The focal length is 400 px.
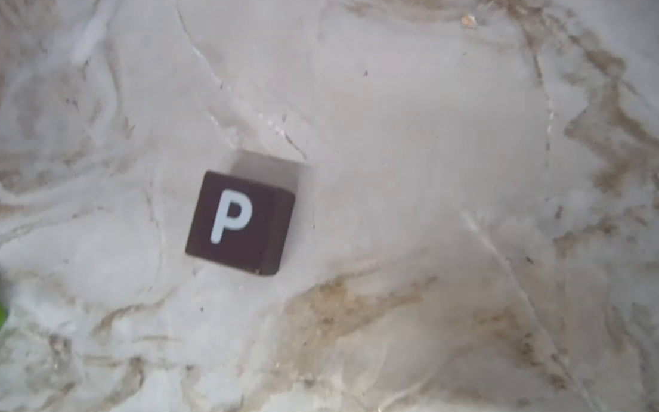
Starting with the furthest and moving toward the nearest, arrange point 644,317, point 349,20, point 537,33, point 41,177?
1. point 41,177
2. point 349,20
3. point 537,33
4. point 644,317

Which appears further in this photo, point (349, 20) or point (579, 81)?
point (349, 20)

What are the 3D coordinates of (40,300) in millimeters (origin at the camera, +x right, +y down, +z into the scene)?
(-118, 37, 180)

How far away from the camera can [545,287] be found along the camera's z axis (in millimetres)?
126

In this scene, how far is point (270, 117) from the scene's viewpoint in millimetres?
162

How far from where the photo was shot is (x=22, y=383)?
0.18 m

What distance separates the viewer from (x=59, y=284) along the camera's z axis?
0.586ft

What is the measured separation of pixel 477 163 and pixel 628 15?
0.230 ft

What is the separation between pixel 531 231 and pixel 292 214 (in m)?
0.09

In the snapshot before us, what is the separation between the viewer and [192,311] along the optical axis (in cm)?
16.0

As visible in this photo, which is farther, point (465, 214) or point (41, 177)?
point (41, 177)

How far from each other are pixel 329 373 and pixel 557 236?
90 millimetres

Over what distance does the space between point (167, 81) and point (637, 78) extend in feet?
0.58

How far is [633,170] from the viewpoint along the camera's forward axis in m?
0.12

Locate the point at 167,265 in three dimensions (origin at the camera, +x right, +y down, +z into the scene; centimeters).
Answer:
(-6.2, 2.2, 16.6)

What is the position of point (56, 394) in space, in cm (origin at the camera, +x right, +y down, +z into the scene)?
(-10.7, 7.0, 17.2)

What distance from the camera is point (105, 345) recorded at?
0.553ft

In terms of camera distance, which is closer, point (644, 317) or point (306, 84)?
point (644, 317)

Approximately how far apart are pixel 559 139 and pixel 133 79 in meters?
0.17

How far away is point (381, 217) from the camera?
0.14 meters

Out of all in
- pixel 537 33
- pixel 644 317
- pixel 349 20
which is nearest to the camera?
pixel 644 317

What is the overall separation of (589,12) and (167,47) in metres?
0.17

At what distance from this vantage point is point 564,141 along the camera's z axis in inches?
5.14
